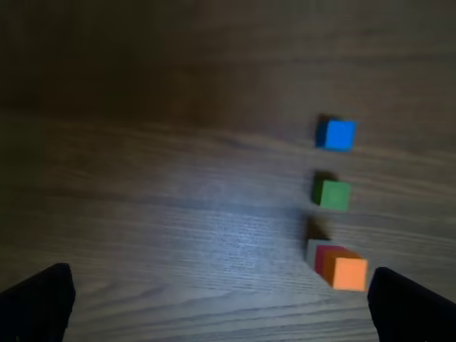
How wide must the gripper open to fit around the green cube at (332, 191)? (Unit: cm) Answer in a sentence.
A grasp on the green cube at (332, 191) requires a jaw opening of about 3.2 centimeters.

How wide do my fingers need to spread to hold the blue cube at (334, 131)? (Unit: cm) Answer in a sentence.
A grasp on the blue cube at (334, 131) requires a jaw opening of about 3.4 centimeters.

